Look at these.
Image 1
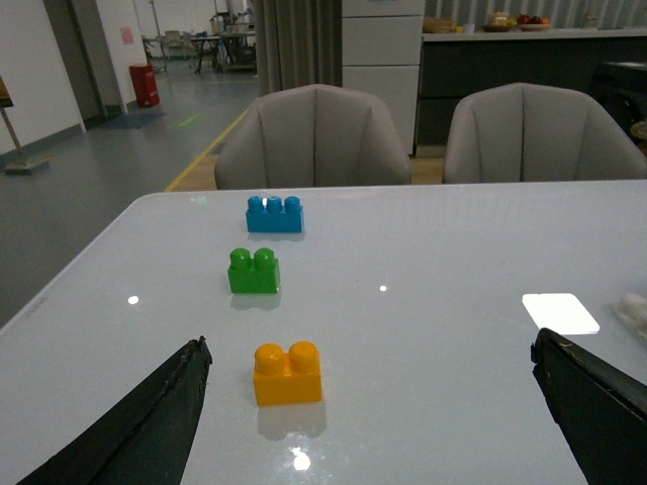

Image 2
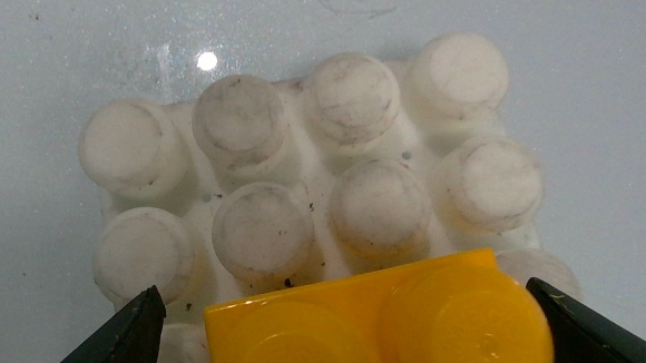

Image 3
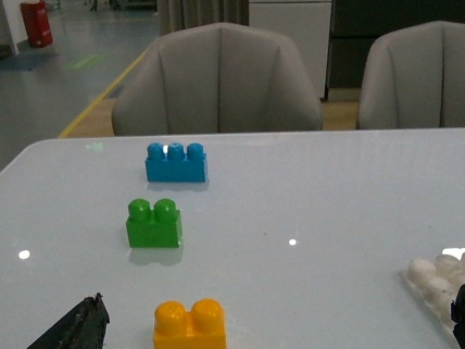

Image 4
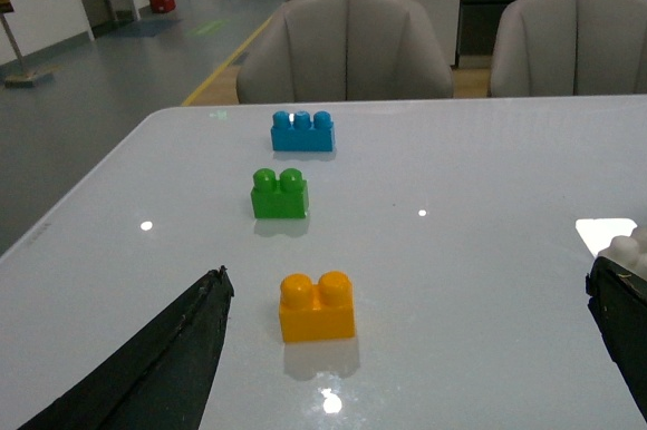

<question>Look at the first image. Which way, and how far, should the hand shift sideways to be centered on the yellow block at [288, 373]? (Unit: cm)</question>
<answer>Around 4.1 cm to the left.</answer>
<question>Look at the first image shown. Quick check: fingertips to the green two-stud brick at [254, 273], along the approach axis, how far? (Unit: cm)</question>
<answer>36.9 cm along the approach axis.</answer>
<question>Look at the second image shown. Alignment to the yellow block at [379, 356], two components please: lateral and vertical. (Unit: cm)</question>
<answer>Translate 0.9 cm to the right and 0.2 cm down.</answer>
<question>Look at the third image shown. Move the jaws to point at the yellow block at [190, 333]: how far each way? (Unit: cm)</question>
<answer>The offset is 4.1 cm to the left and 21.8 cm down.</answer>
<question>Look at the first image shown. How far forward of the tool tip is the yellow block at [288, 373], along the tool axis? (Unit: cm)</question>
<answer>It's 18.9 cm.</answer>
